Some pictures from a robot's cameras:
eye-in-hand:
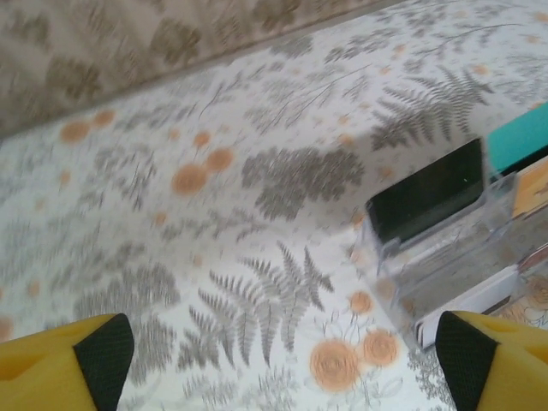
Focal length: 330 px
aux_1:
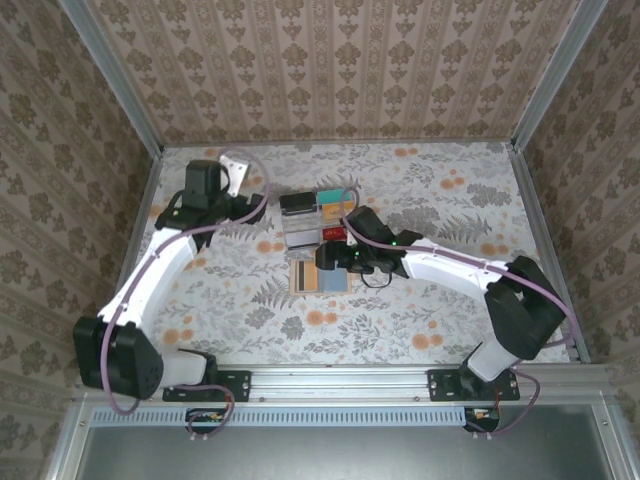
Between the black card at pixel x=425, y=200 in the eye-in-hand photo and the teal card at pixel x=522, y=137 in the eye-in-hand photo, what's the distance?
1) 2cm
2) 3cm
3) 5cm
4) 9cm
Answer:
4
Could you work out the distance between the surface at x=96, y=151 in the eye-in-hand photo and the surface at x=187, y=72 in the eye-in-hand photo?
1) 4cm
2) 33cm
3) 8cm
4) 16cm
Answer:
4
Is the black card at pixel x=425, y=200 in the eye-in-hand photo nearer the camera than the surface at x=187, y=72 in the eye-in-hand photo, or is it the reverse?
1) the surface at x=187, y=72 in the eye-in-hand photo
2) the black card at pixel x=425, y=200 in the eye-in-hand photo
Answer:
2
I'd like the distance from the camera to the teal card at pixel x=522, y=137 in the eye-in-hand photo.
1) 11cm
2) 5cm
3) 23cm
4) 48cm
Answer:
3
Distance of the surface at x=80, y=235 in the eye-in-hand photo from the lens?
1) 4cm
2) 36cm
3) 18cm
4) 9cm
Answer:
2
